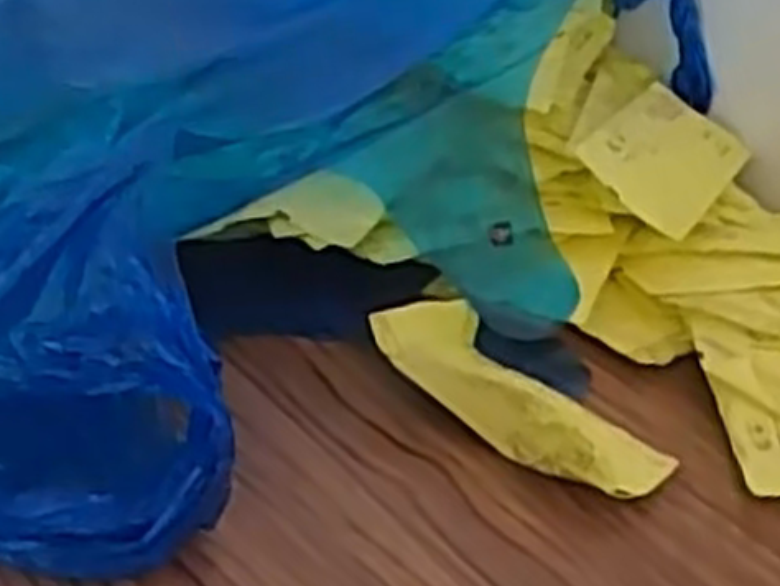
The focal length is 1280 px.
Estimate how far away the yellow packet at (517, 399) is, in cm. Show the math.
Edge pixels: (389, 308), (642, 497)
Physical size ≈ 17.4 cm
Apparent size = √((642 - 389)² + (497 - 308)²) = 316 px
Distance = focal length · physical size / apparent size = 1280 · 17.4 / 316 = 70.5 cm
